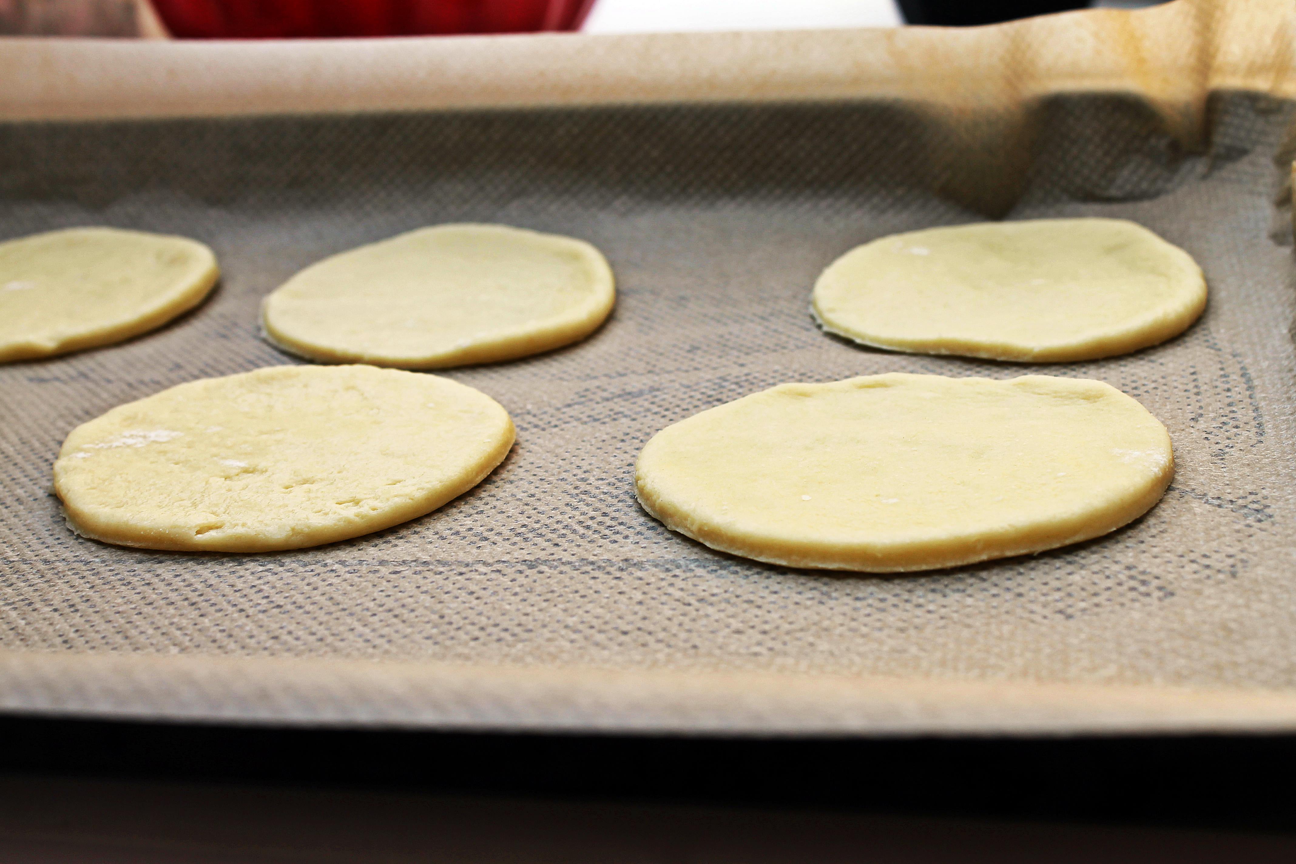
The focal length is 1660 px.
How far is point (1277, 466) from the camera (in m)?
0.29
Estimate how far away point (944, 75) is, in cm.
40.5
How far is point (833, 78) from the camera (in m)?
0.41
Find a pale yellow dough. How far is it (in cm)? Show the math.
Location: (909, 472)
Opposite edges: (636, 483), (1173, 456)
Apparent size = sqrt((1173 - 636)^2 + (483 - 456)^2) = 538 px
Physical size: about 9.5 cm
Depth = focal length * physical size / apparent size = 1660 * 9.5 / 538 = 29.3 cm
